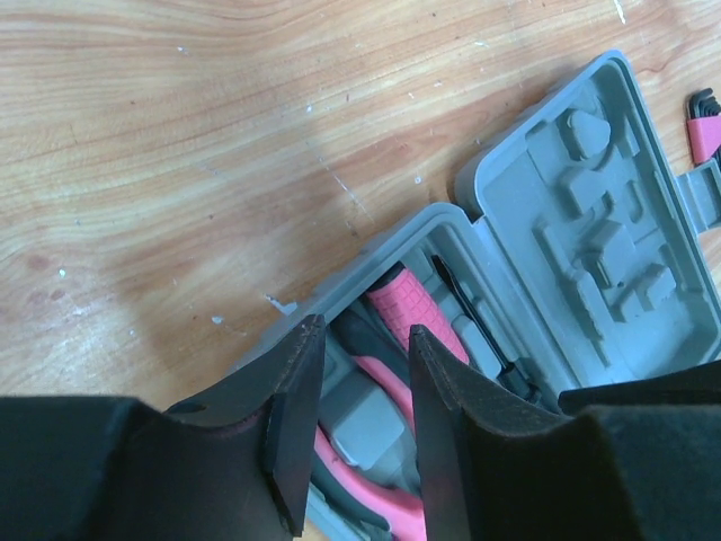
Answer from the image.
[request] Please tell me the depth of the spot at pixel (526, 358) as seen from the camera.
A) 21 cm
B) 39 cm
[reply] A
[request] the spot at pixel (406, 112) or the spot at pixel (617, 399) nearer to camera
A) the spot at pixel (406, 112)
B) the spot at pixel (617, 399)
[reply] B
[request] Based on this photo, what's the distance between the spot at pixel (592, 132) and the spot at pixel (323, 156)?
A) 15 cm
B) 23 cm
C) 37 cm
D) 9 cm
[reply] A
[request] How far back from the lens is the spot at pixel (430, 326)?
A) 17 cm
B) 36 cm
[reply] A
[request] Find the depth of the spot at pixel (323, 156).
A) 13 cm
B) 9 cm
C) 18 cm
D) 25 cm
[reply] C
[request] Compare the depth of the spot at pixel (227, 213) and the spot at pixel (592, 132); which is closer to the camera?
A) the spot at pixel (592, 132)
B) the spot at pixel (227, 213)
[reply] B
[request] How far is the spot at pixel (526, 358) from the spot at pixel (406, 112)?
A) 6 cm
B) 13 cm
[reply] B
